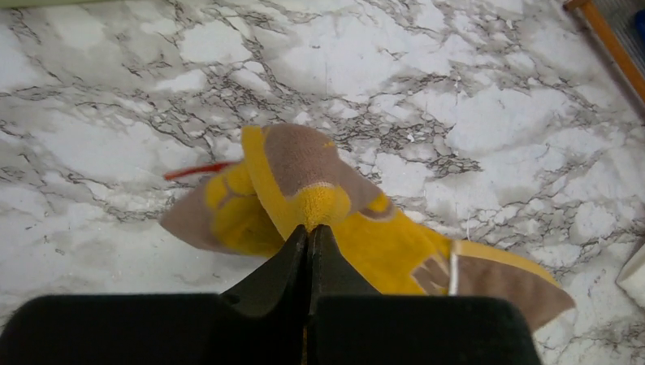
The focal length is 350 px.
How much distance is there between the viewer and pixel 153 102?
28.5cm

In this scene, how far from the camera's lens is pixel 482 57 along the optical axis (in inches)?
15.51

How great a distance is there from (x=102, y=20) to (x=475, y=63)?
0.362 metres

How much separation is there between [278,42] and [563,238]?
379 mm

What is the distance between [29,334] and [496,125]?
0.426 metres

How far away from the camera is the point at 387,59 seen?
0.356 meters

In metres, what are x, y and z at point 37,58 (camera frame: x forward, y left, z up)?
(0.264, 0.212, 0.092)

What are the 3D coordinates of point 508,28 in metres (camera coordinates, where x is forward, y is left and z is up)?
(0.412, -0.219, 0.181)

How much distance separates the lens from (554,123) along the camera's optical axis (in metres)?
0.415

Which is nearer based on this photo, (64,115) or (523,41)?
(64,115)

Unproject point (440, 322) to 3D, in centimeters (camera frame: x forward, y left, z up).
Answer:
(3.2, -1.1, -1.3)

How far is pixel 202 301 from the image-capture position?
0.033 m

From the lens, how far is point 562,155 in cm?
41.3

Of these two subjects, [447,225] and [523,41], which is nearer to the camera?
[447,225]

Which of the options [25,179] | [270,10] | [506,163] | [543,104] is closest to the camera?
[25,179]

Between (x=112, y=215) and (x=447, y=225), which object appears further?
(x=447, y=225)

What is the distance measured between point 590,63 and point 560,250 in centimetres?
25.0

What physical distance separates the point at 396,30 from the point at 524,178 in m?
0.216

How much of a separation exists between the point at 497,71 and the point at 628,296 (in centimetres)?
31.8

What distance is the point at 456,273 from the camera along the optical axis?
1.099 ft

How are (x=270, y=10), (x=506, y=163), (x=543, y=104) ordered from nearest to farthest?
(x=270, y=10), (x=506, y=163), (x=543, y=104)

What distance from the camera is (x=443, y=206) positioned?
1.162ft

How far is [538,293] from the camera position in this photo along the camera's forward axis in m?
0.349
